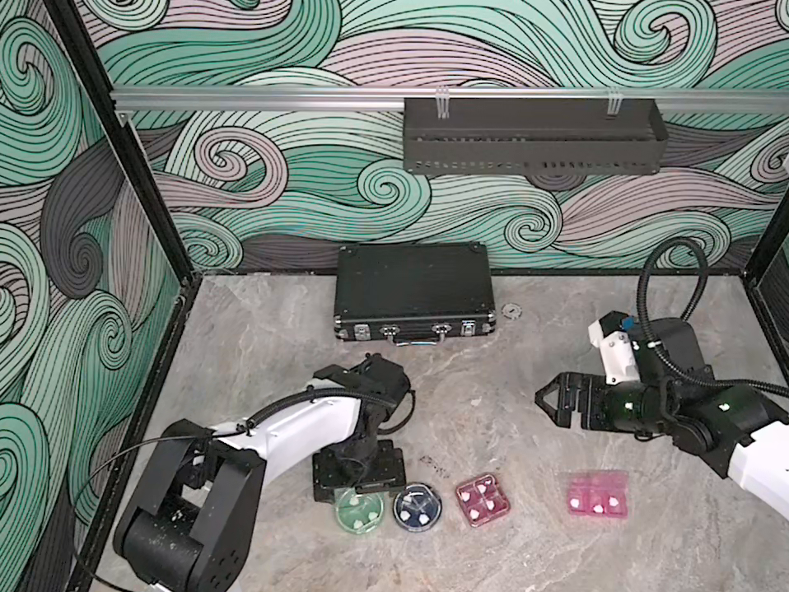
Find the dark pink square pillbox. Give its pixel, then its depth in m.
(482, 499), 0.908 m
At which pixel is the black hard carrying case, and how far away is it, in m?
(425, 296), 1.131 m
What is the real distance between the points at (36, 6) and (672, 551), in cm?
118.6
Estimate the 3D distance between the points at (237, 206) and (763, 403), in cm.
97.0
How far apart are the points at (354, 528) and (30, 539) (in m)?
0.44
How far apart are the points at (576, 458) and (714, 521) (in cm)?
22.0
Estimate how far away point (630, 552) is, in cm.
87.1
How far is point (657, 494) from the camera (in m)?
0.93
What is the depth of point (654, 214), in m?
1.18
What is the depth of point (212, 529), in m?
0.47
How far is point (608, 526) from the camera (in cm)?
89.7
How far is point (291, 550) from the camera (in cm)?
87.4
